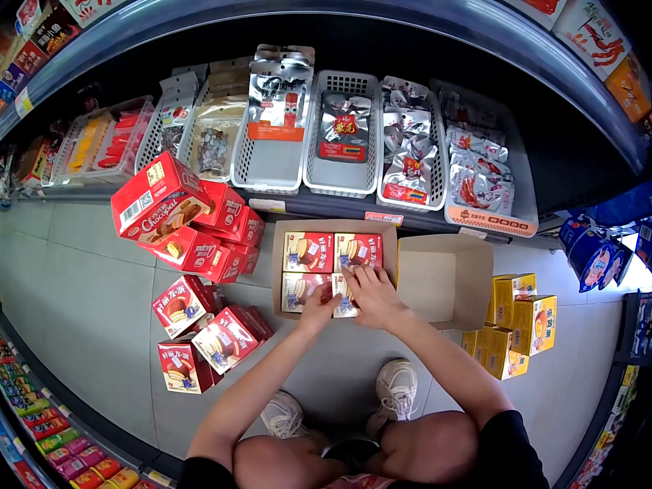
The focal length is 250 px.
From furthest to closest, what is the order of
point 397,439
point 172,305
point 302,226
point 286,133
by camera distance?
point 302,226
point 286,133
point 172,305
point 397,439

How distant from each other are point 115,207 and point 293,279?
1.237ft

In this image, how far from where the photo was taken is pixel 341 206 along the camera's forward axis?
0.45 m

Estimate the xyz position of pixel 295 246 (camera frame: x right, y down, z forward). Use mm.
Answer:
(-66, 4, 543)

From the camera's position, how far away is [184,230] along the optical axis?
334mm

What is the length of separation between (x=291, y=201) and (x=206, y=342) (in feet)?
1.01

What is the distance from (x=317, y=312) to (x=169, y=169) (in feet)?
1.00

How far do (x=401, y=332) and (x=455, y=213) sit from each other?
219mm

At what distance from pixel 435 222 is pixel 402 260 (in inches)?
8.88

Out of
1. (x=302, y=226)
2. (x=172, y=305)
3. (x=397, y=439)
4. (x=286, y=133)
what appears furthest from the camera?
(x=302, y=226)

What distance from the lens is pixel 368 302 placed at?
40.4 cm

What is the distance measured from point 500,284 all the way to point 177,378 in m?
0.70

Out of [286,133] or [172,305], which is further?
[286,133]

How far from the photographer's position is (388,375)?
521mm

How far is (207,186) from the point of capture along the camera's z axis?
345mm

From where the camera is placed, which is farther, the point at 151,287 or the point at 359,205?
the point at 151,287

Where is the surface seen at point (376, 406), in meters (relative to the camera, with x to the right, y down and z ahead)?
(0.138, 0.413, 0.541)

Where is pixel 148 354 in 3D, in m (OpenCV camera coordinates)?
(-0.508, 0.326, 0.546)

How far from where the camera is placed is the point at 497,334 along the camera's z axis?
1.370ft

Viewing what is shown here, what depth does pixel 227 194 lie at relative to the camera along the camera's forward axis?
1.161 ft

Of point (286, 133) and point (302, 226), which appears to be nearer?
point (286, 133)

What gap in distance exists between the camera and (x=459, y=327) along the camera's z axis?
0.53 meters

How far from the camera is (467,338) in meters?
0.55
